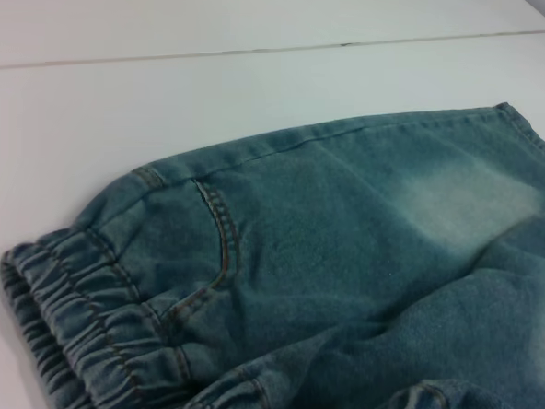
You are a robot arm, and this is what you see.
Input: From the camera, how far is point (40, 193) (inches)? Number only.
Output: 11.6
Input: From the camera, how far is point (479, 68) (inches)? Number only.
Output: 24.3
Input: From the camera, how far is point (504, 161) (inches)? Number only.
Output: 19.3
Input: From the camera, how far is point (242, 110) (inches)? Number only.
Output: 15.9
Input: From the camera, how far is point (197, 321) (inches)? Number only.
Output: 10.1
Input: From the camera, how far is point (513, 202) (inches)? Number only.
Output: 17.7
